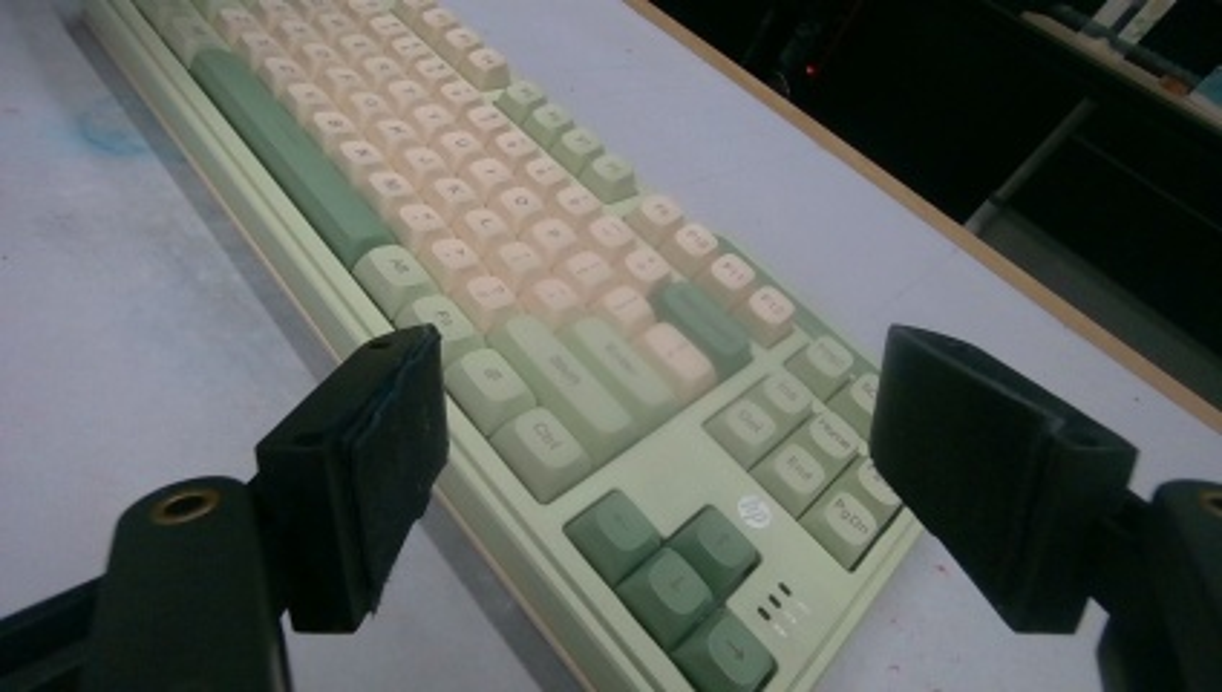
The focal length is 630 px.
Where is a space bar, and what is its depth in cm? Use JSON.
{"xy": [341, 217], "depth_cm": 19.3}
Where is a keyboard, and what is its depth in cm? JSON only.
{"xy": [672, 503], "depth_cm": 16.8}
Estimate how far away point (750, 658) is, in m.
0.140
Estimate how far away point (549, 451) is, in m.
0.160
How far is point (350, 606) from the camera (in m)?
0.069
